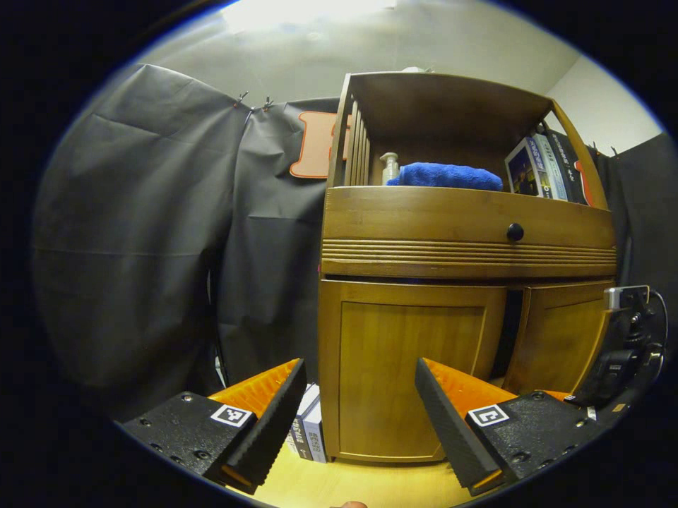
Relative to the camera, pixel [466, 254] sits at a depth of 26 cm.
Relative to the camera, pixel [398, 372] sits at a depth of 29 cm.
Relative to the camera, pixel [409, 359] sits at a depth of 28 cm.
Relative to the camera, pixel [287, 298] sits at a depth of 65 cm.
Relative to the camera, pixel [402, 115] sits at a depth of 56 cm.
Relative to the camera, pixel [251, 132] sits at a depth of 72 cm.
